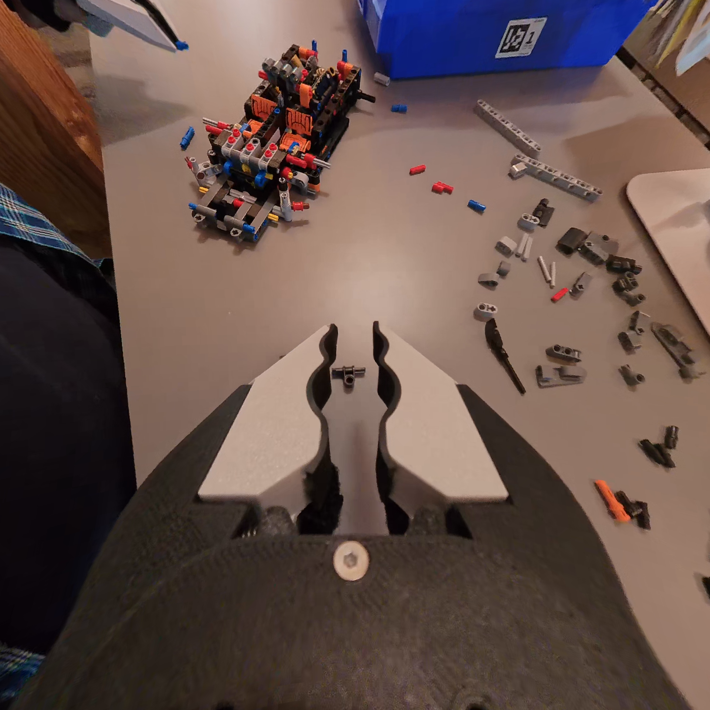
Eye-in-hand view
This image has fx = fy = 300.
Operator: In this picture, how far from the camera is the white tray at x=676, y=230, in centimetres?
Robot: approx. 26.7 centimetres
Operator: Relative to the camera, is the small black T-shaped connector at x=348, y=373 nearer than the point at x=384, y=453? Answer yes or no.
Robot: no
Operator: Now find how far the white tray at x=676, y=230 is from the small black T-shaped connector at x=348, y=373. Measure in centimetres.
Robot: approx. 32.3 centimetres
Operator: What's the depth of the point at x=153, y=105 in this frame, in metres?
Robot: approx. 0.296 metres
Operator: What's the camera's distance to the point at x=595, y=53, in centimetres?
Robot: approx. 33.4 centimetres
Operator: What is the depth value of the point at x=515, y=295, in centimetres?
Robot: approx. 24.2 centimetres
